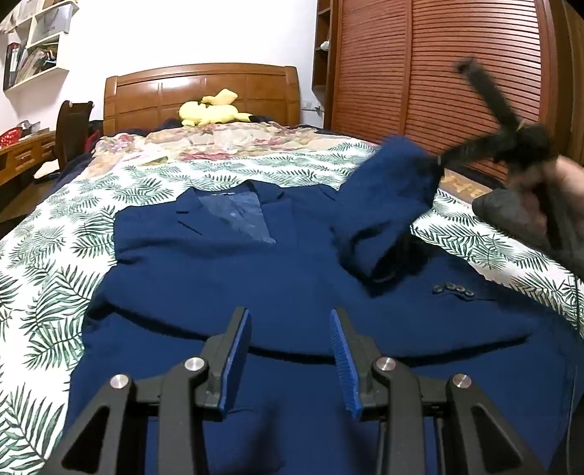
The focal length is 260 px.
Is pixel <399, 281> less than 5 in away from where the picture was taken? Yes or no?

No.

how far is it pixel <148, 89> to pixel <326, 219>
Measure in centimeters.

Somewhere around 172.9 cm.

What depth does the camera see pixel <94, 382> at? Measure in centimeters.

Depth: 13.1 cm.

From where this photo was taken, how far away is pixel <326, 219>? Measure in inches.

I'd say 16.4 in.

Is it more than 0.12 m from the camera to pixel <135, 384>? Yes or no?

No.

